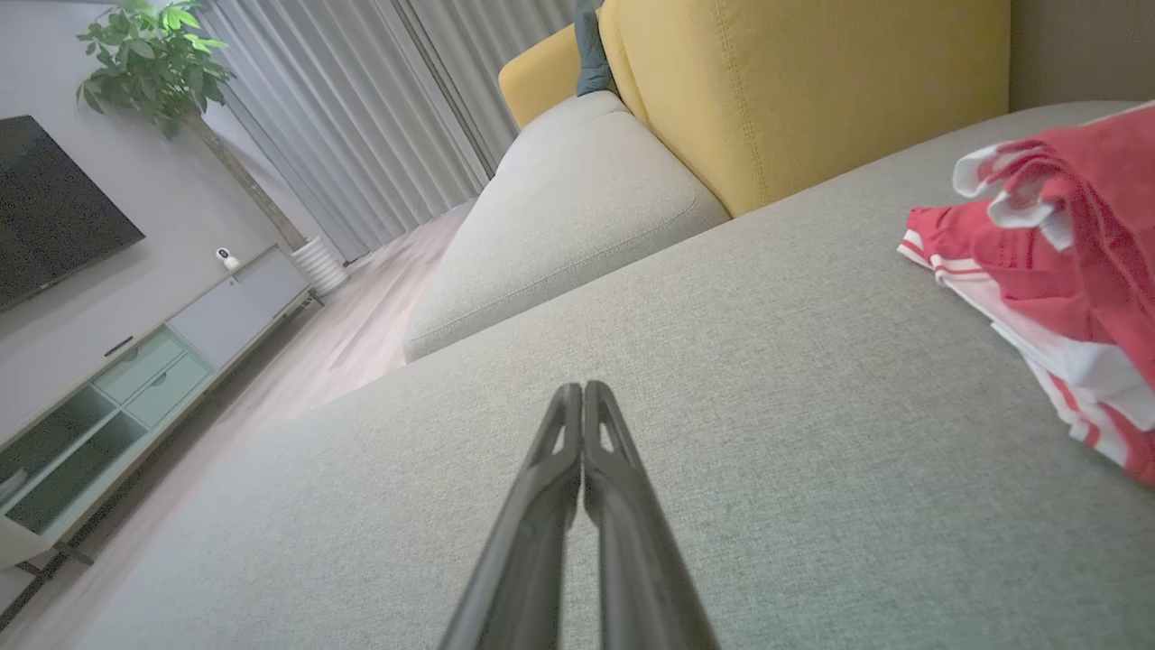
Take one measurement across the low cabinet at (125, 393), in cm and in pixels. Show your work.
Physical size ≈ 37.1 cm
Edges: (99, 367), (165, 433)
Size in pixels = √((165 - 99)² + (433 - 367)²) = 93 px
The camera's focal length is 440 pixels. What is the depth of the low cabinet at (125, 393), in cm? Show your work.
Depth = focal length · physical size / size in pixels = 440 · 37.1 / 93 = 175.5 cm
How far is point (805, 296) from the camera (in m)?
0.280
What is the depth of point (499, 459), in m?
0.292
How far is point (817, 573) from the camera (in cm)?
16.9
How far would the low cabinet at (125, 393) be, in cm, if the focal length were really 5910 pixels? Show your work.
Depth = focal length · physical size / size in pixels = 5910 · 37.1 / 93 = 2357.6 cm
